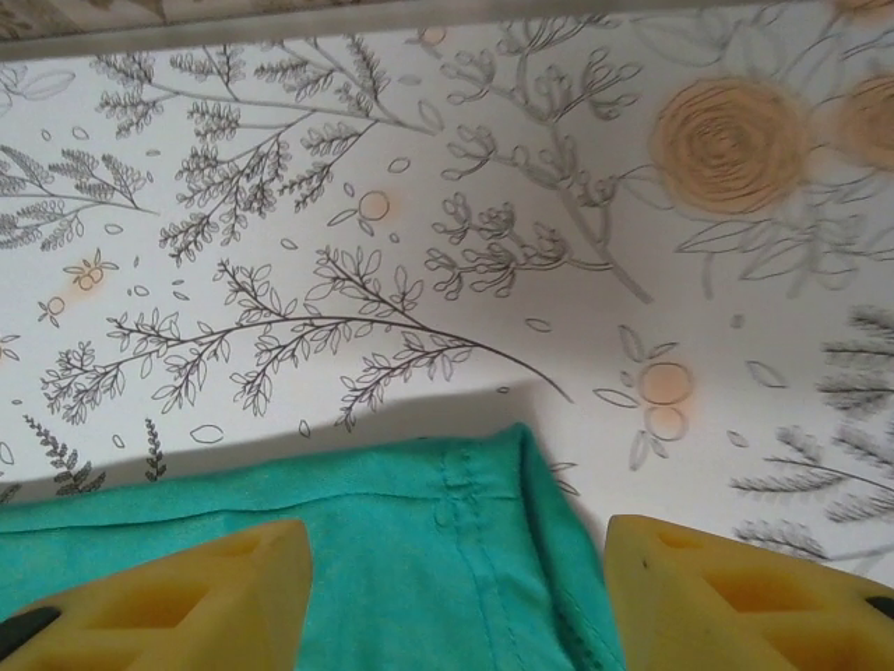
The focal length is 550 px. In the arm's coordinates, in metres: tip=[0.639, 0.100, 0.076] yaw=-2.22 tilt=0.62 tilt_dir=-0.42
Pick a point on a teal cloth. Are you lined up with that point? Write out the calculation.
Teal cloth: pixel (457, 562)
Where the gripper would land if lowered vertically: (484, 508)
Error right in the picture ≈ -0.008 m
Error up in the picture ≈ -0.014 m
Picture right, in the arm's axes = (cos(yaw), sin(yaw)) = (cos(-2.22), sin(-2.22)) = (-0.605, -0.797)
Picture up, in the arm's axes = (-sin(yaw), cos(yaw)) = (0.797, -0.605)
Move = error right × picture right + error up × picture up = -0.008 × (-0.605, -0.797) + (-0.014) × (0.797, -0.605) = (-0.006, 0.015) m
Goal = tip + move = (0.639, 0.100) + (-0.006, 0.015) = (0.633, 0.115) m
Length of the move = √((-0.006)² + 0.015²) = 0.016 m
Lined up (within 0.02 m)? 0.016 < 0.02, so yes
